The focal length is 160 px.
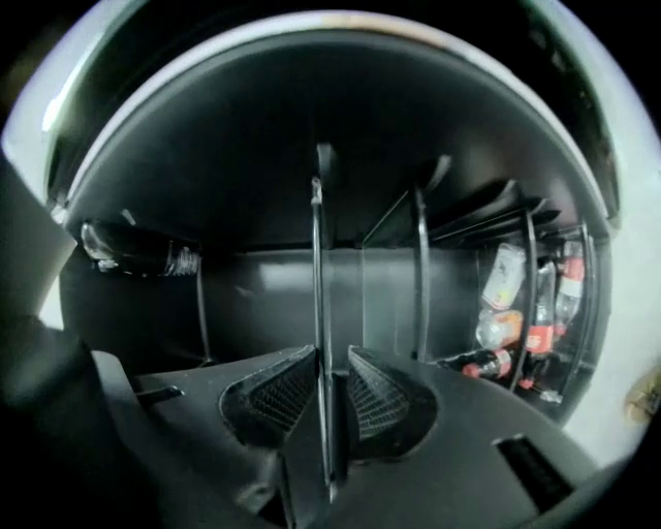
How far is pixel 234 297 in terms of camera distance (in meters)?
0.316

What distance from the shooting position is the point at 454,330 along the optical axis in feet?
0.954

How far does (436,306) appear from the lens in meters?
0.304

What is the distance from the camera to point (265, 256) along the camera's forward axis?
0.308 metres

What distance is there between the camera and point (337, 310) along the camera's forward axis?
318 millimetres

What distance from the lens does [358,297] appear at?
1.044 ft

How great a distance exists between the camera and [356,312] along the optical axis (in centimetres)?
31.8

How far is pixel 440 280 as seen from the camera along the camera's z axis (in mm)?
301

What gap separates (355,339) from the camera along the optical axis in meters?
0.314
